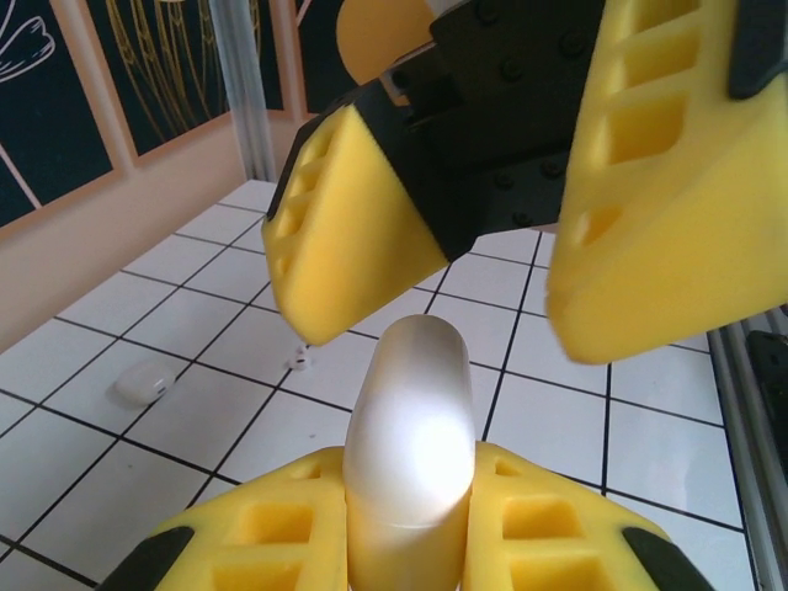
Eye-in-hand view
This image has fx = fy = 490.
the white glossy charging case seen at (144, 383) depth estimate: 45.4 cm.
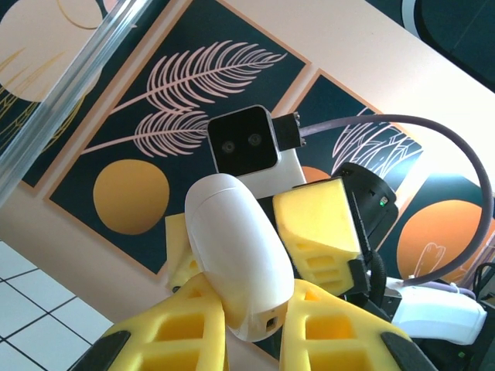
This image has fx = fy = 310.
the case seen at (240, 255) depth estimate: 7.6 cm.
